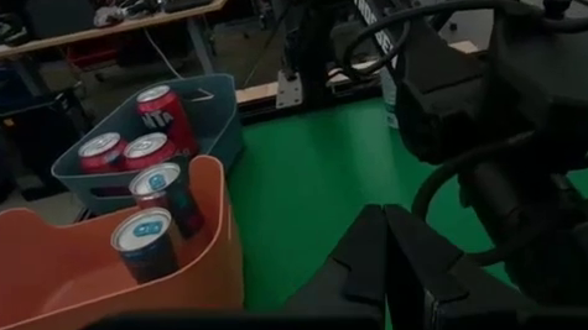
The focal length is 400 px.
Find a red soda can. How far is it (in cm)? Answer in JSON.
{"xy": [99, 152], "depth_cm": 50.7}
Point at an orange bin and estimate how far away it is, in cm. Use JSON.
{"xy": [58, 282], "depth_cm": 48.5}
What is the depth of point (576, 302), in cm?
17.0
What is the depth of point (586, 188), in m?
0.47
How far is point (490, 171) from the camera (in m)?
0.24
